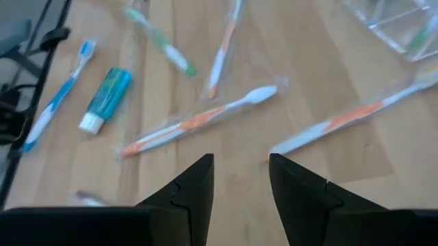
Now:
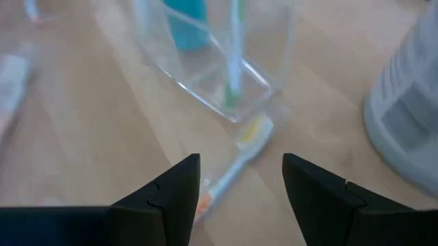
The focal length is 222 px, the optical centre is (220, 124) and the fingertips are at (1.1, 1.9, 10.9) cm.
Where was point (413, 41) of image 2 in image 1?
out of view
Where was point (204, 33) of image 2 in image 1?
out of view
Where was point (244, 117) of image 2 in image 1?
[428, 56]
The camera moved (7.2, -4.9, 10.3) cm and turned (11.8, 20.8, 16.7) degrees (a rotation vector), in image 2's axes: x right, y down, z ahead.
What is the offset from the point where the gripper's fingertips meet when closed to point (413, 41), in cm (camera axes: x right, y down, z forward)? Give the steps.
Same point in image 1: out of view, so can't triangulate
Depth ≈ 11.3 cm
Right of the camera ≈ 10.0 cm
Down from the camera ≈ -4.3 cm
Offset = (right, down, depth) - fingertips = (10.0, -4.3, 11.3) - (1.1, 1.9, 10.9) = (8.9, -6.2, 0.4) cm
Is that point where the fingertips would close? no
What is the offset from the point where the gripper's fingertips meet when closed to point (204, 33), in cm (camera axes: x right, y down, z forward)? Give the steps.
Same point in image 1: out of view, so can't triangulate
Depth ≈ 20.7 cm
Right of the camera = (x - centre x) * depth / focal length = (204 - 220) * 20.7 / 222 = -1.5 cm
Down from the camera = (y - centre y) * depth / focal length = (33 - 124) * 20.7 / 222 = -8.5 cm
Offset = (right, down, depth) - fingertips = (-1.5, -8.5, 20.7) - (1.1, 1.9, 10.9) = (-2.6, -10.4, 9.8) cm
Is that point where the fingertips would close? no
